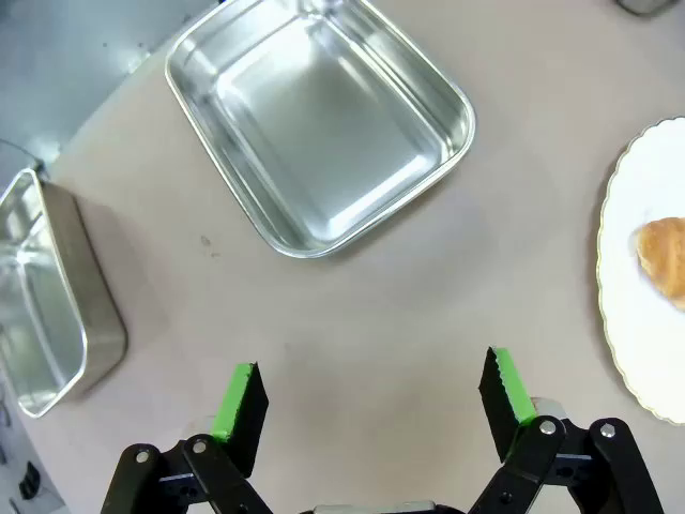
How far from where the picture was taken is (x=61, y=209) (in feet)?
0.839

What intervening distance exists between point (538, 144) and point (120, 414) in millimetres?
372

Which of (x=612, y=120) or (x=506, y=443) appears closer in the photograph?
(x=506, y=443)

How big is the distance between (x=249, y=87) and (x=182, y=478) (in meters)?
0.256

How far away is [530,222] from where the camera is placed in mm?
223

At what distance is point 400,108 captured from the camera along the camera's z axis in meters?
0.240

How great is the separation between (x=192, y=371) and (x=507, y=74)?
305 mm

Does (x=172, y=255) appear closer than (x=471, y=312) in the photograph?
No

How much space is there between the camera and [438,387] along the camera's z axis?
22.5 centimetres

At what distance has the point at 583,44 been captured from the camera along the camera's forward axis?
22.2cm

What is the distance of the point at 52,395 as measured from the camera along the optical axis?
0.260m

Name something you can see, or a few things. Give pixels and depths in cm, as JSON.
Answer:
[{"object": "outer steel tray", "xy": [43, 312], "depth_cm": 28.6}]

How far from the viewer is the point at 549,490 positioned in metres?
0.204

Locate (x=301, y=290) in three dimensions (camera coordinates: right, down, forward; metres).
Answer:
(-0.026, 0.018, 0.245)

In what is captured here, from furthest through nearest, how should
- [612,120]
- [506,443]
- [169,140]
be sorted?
[169,140] > [612,120] > [506,443]

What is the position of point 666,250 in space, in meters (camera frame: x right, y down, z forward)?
(0.196, -0.008, 0.176)

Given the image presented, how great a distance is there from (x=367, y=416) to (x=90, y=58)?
2040 mm

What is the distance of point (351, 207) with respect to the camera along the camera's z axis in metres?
0.242
